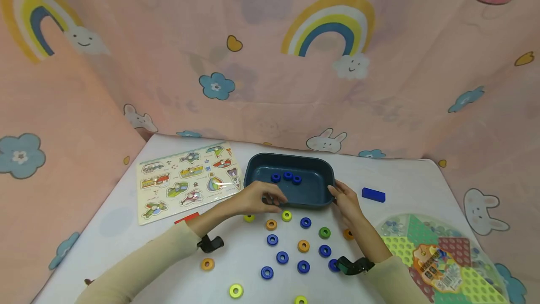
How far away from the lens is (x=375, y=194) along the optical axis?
1.945ft

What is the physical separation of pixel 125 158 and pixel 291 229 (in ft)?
1.800

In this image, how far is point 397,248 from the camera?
1.593ft

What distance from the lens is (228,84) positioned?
48.0 cm

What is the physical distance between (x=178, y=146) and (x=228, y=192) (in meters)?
0.271

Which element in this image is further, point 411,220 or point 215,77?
point 411,220

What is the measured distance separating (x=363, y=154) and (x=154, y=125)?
0.718m

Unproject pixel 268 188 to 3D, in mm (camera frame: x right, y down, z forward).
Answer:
(-1, 84, 424)

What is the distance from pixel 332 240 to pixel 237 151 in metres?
0.405

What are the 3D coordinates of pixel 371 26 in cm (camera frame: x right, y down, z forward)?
(20.0, -27.3, 38.9)

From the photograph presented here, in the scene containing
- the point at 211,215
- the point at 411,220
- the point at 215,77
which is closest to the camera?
the point at 211,215

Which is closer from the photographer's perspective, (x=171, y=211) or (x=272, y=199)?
(x=272, y=199)

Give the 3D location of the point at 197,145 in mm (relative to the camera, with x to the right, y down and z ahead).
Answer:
(-250, -29, 698)

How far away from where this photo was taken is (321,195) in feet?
1.883

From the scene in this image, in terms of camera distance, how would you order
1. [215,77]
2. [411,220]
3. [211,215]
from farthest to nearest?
[411,220]
[215,77]
[211,215]

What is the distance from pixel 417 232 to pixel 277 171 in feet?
1.327

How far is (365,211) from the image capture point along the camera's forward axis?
0.563 meters

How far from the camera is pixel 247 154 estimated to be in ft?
2.215

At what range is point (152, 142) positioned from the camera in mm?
696

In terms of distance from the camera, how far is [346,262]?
1.366 ft

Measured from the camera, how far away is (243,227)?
520mm

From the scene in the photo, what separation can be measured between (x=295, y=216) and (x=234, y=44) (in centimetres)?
47.9

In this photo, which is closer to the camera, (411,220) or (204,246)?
(204,246)
